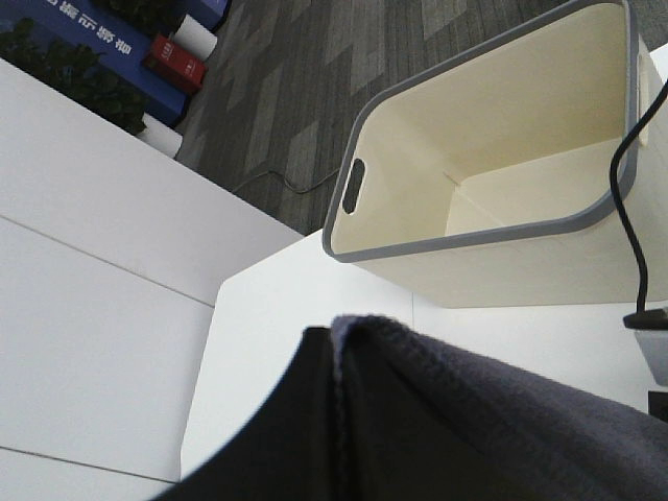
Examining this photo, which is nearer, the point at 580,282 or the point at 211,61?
the point at 580,282

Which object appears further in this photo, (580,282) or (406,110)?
(406,110)

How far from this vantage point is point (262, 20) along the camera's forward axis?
15.566ft

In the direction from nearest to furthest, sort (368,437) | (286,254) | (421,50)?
(368,437), (286,254), (421,50)

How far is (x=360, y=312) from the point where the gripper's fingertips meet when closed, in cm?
73.6

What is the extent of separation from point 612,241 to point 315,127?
2639mm

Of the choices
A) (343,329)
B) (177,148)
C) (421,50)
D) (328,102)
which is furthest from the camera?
(177,148)

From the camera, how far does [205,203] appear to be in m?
1.446

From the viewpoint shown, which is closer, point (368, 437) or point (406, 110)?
point (368, 437)

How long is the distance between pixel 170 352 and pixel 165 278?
18.0cm

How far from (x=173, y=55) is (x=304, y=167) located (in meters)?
3.233

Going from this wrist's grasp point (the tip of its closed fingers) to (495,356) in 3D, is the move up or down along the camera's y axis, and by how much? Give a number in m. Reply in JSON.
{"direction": "down", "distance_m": 0.126}

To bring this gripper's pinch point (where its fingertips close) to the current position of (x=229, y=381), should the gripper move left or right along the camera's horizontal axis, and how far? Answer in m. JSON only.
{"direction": "left", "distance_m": 0.208}

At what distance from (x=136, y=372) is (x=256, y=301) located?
0.937 feet

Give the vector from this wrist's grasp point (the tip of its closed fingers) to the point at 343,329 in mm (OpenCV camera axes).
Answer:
(3, -10, -9)

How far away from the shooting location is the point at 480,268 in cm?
54.3

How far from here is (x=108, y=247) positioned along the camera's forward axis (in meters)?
1.166

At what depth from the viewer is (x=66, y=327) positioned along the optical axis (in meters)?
1.026

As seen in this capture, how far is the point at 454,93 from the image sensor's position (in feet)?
2.191

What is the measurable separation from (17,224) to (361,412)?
1.156 m

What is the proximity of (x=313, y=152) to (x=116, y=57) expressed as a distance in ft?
10.657

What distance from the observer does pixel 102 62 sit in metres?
4.974

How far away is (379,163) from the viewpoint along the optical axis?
731 millimetres

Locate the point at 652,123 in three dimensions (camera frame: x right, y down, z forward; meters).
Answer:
(0.273, -0.089, 0.442)

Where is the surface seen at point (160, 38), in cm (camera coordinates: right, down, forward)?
(-176.2, -194.5, 532.6)

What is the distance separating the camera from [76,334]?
1.033 metres

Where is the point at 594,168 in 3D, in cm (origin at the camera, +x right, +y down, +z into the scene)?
(33.0, -7.4, 65.4)
